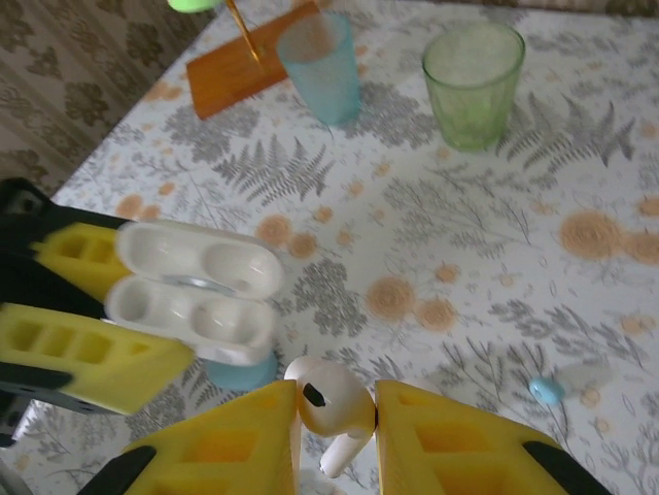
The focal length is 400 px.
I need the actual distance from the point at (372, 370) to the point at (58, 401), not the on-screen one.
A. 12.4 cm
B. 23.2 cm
B.

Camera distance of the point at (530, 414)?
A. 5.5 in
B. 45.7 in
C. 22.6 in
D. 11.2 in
D.

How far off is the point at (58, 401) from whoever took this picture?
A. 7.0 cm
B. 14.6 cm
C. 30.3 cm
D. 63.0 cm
B.

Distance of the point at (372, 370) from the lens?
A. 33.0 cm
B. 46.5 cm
A.

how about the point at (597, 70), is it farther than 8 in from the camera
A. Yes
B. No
A.

